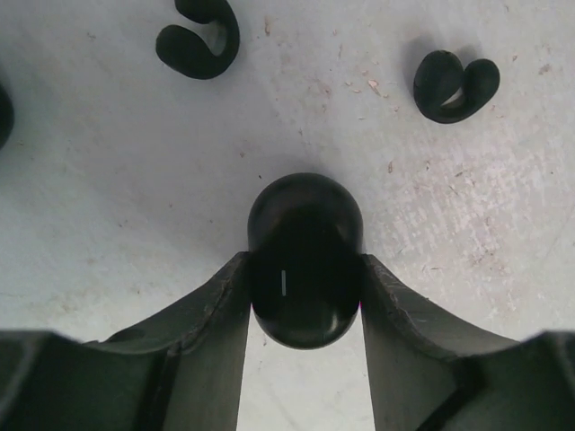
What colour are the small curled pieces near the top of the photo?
Black

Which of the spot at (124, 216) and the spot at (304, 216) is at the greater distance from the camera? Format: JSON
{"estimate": "spot at (124, 216)"}

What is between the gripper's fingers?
A glossy, rounded dark object

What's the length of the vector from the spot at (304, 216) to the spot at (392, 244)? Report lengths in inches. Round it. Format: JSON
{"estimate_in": 2}

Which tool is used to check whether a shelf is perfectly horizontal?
A spirit level

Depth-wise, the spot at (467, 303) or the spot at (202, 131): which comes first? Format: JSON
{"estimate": "spot at (202, 131)"}

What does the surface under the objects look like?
It is pale grey with small brownish specks and marks scattered over it.

